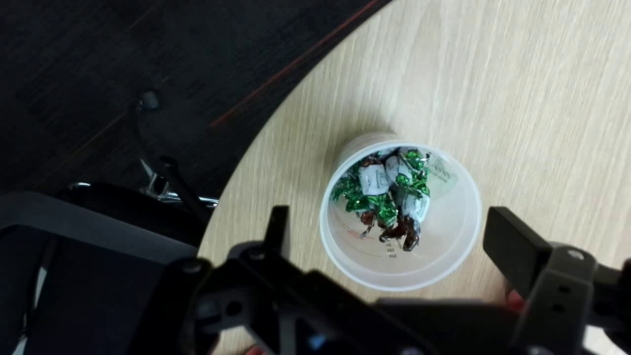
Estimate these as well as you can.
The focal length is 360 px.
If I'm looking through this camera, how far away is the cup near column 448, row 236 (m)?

0.251 m

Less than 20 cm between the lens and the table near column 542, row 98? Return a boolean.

false

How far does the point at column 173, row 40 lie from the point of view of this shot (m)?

0.972 m

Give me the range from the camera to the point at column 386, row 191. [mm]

281 mm

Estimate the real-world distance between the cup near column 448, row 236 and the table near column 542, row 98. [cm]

15.9 cm

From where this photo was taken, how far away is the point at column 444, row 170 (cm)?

26.0 cm

